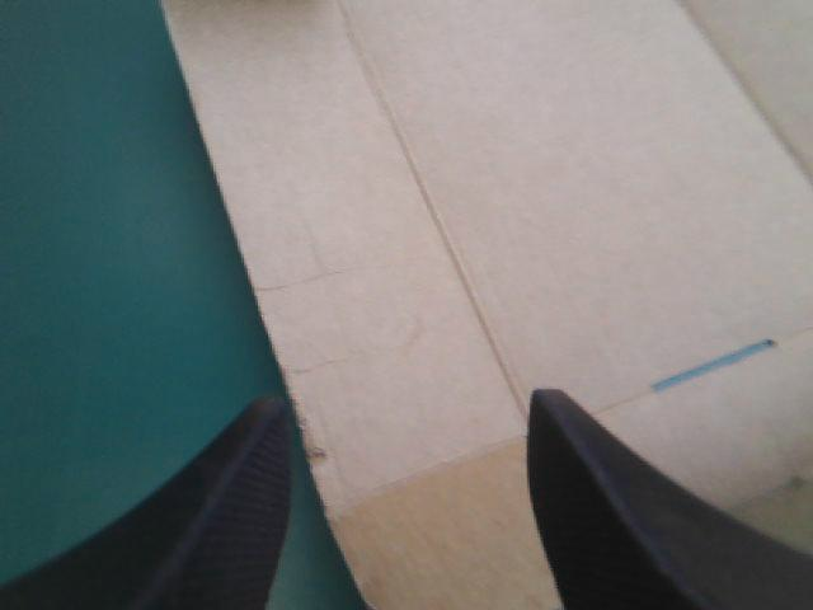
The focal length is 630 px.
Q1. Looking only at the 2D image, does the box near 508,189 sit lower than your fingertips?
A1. no

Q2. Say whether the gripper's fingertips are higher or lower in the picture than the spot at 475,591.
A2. higher

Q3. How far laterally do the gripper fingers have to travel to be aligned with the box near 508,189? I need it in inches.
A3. right: 2.2 in

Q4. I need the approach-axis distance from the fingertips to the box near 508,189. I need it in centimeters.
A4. 21.9 cm

